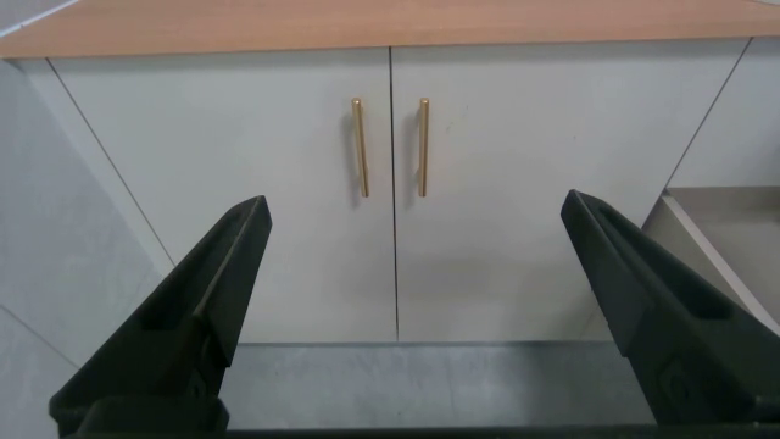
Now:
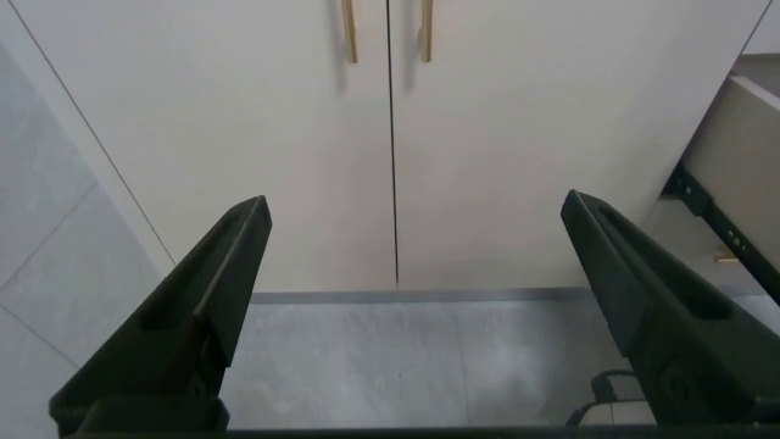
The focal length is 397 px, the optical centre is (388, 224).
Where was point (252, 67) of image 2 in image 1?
[285, 194]
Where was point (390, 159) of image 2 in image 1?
[393, 252]
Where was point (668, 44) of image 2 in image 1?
[611, 181]
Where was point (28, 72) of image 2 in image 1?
[109, 195]
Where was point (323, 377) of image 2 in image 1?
[333, 415]
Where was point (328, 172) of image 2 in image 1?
[342, 260]
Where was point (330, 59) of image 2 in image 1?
[347, 189]
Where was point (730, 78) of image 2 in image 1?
[662, 197]
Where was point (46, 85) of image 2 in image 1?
[121, 203]
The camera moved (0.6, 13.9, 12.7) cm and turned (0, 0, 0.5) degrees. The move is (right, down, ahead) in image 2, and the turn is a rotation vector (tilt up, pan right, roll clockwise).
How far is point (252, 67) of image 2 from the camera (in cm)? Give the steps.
In image 1: (285, 194)
Lens distortion: small
Corrected for the turn = (285, 194) rotated by (0, 0, -0.5) degrees = (285, 195)
Parallax in y = 195 − 67 = 128 px
Pixels from centre = 195 − 224 = -29 px
Depth = (focal length × move down − pixels from centre × move ahead) ÷ parallax = (397 × 13.9 − (-29) × 12.7) ÷ 128 = (5518.3 − (-368.3)) ÷ 128 = 5886.6 ÷ 128 = 46.0 cm
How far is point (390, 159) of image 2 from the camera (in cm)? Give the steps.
In image 1: (393, 252)
Lens distortion: small
Corrected for the turn = (393, 252) rotated by (0, 0, -0.5) degrees = (393, 252)
Parallax in y = 252 − 159 = 93 px
Pixels from centre = 252 − 224 = 28 px
Depth = (focal length × move down − pixels from centre × move ahead) ÷ parallax = (397 × 13.9 − 28 × 12.7) ÷ 93 = (5518.3 − 355.6) ÷ 93 = 5162.7 ÷ 93 = 55.5 cm
